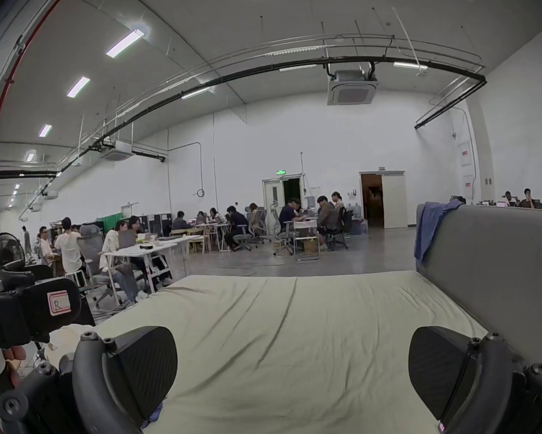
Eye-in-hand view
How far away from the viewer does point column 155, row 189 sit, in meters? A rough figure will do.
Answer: 9.09 meters
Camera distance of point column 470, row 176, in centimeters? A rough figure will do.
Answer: 498 centimeters
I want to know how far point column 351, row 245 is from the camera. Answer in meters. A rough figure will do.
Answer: 4.82 meters
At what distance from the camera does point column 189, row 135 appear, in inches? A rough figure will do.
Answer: 336 inches
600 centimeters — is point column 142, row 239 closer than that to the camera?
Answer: yes
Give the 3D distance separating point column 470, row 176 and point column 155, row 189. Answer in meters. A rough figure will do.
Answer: 13.22 meters
